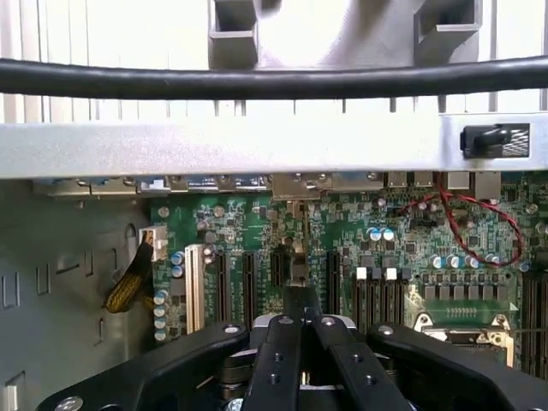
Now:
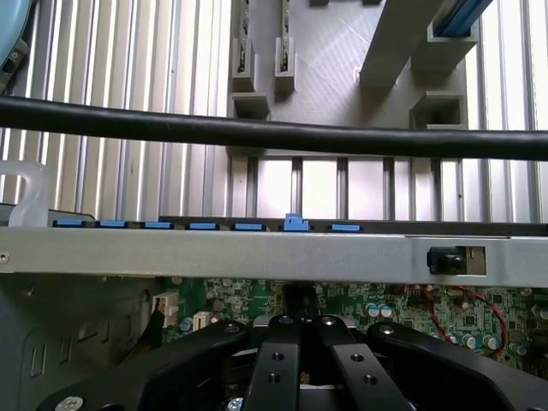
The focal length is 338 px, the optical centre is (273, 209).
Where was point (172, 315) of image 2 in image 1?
[161, 248]
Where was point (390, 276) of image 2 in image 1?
[416, 163]
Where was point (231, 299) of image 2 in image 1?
[224, 230]
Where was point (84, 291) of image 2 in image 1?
[57, 218]
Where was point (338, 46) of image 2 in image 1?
out of view
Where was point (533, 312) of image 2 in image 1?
[538, 229]
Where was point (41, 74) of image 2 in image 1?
out of view
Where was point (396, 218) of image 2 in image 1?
hidden
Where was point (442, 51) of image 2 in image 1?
out of view
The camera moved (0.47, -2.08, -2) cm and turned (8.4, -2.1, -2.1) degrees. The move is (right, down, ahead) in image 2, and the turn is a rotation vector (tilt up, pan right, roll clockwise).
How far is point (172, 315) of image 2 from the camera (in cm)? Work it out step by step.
Same point in image 1: (161, 248)
Lens distortion: small
Without the rotation = (161, 248) rotated by (-8.4, 2.1, 2.1) degrees = (169, 295)
Parallax in y = 295 - 315 = -20 px
Pixels from centre = 295 - 209 = 86 px
Depth = (focal length * move down - pixels from centre * move ahead) / parallax = (338 * (-2.08) - 86 * (-2)) / (-20) = (-703.04 - (-172)) / (-20) = -531.04 / (-20) = 26.6 cm
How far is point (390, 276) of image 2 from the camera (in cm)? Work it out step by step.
Same point in image 1: (416, 163)
Lens distortion: small
Without the rotation = (416, 163) rotated by (-8.4, 2.1, 2.1) degrees = (430, 218)
Parallax in y = 218 - 276 = -58 px
Pixels from centre = 218 - 209 = 9 px
Depth = (focal length * move down - pixels from centre * move ahead) / parallax = (338 * (-2.08) - 9 * (-2)) / (-58) = (-703.04 - (-18)) / (-58) = -685.04 / (-58) = 11.8 cm
